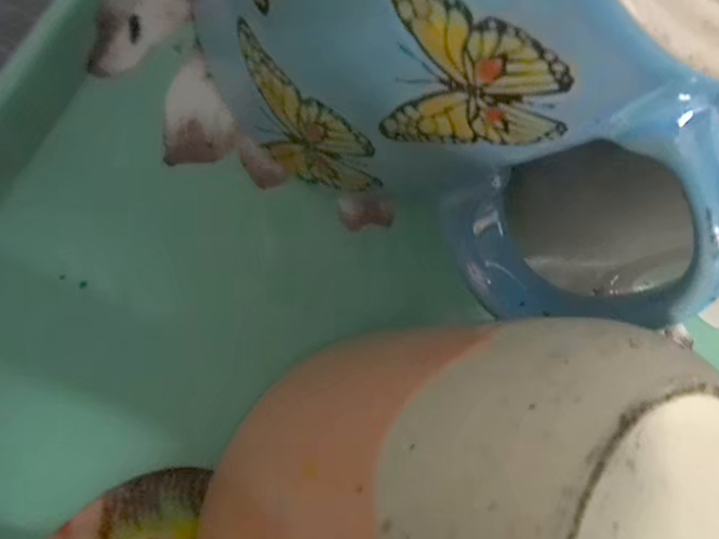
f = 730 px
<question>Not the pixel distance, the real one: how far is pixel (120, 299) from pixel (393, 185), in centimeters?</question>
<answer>The direct distance between pixel (120, 299) and pixel (393, 185) works out to 5.9 cm.</answer>
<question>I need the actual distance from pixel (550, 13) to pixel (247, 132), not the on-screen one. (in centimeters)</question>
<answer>As the crow flies, pixel (550, 13) to pixel (247, 132) is 9.7 cm.</answer>
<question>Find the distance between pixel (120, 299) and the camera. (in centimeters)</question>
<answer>The camera sees pixel (120, 299) at a depth of 16.6 cm.</answer>
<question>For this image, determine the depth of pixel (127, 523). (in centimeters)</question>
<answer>The z-distance from the camera to pixel (127, 523) is 16.4 cm.</answer>
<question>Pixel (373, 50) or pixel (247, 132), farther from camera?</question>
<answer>In this photo, of pixel (373, 50) and pixel (247, 132), the more distant one is pixel (247, 132).</answer>
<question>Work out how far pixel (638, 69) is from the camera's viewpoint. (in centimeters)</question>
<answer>Pixel (638, 69) has a depth from the camera of 10.1 cm.</answer>
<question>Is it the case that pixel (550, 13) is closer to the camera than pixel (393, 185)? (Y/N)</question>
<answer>Y</answer>
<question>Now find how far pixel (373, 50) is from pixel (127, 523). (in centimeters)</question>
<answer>A straight line from pixel (127, 523) to pixel (373, 50) would be 9.9 cm long.</answer>
